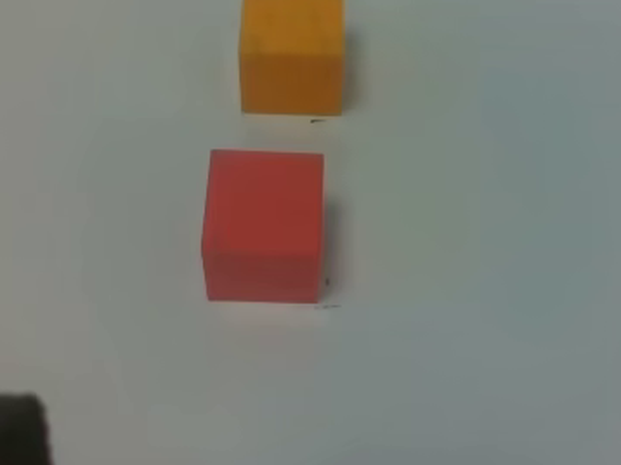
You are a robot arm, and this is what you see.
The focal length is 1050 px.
Input: Under 30 cm from the camera, pixel (247,103)? Yes or no?
Output: no
Input: Estimate depth: pixel (288,288).
Output: 38 cm, roughly.
Input: Which has the larger depth value, pixel (351,143) or pixel (151,450)?
Output: Pixel (351,143) is the more distant one.
